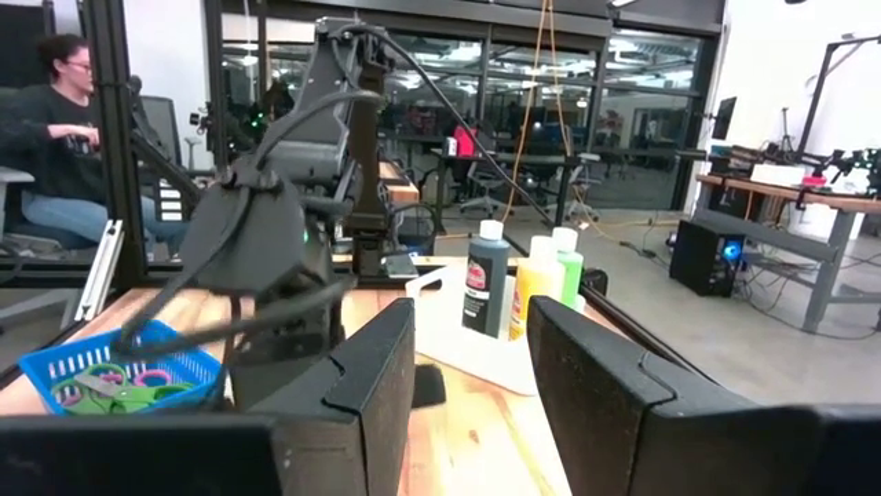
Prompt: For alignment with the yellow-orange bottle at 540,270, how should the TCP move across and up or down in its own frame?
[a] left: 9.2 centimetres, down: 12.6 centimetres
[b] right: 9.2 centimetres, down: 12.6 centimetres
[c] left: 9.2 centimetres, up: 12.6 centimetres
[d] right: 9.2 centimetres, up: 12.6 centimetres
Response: b

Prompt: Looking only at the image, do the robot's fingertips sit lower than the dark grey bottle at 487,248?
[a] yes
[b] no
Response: a

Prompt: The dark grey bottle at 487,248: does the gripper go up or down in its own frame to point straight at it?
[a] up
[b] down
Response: b

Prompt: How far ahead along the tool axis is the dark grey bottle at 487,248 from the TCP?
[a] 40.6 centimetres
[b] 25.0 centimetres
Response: a

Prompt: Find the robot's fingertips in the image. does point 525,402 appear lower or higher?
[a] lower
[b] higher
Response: a

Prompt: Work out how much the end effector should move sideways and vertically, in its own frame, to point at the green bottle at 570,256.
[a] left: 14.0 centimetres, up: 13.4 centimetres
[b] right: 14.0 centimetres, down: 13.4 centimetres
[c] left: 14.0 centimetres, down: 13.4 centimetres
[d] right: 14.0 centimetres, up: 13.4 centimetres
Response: b

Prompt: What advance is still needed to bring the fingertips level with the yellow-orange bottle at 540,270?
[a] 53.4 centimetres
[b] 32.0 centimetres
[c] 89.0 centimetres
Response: b

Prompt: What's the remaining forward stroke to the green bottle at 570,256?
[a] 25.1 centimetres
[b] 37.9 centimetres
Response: b

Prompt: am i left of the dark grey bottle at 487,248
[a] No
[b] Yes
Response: b

